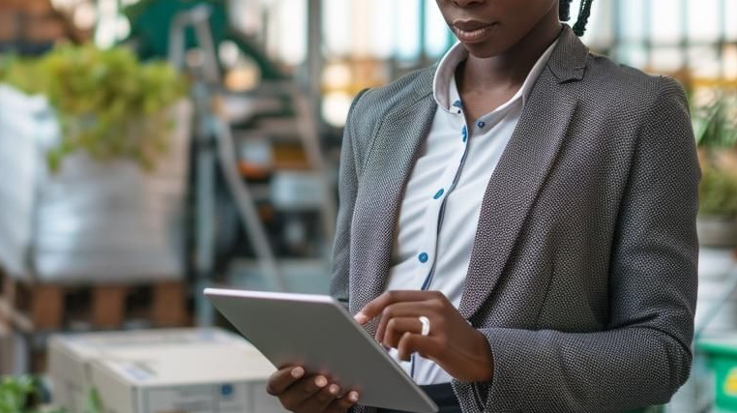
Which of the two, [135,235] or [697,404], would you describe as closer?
[697,404]

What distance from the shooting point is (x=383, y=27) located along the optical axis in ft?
57.4

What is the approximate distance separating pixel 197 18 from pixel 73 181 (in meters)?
2.48

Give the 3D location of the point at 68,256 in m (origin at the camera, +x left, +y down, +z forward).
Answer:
(1.48, 0.25, 6.97)

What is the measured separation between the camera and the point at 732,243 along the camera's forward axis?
312 inches

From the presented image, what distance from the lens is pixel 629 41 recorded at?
14126 mm

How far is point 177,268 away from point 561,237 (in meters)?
5.84

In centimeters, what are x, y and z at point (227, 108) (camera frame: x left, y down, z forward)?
(89, -62, 901)

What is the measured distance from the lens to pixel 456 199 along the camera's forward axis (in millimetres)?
1767

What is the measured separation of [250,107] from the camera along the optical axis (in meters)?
9.18

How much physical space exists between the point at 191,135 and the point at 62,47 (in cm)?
131

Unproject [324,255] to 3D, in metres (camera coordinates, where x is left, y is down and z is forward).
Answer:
(0.28, 0.31, 9.03)

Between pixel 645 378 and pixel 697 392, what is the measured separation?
14.1 feet

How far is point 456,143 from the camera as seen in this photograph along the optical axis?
71.9 inches

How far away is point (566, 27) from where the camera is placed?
183 centimetres

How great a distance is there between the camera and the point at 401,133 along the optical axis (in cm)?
185

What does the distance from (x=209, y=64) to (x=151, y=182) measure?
6.16ft

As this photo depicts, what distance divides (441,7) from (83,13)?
929 inches

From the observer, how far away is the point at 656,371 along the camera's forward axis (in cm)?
167

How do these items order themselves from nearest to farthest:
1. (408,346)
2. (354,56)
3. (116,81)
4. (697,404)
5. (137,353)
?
(408,346), (137,353), (697,404), (116,81), (354,56)

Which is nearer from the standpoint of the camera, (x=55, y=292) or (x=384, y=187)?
(x=384, y=187)

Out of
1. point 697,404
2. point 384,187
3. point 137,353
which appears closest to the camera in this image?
point 384,187

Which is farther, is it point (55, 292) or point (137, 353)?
point (55, 292)
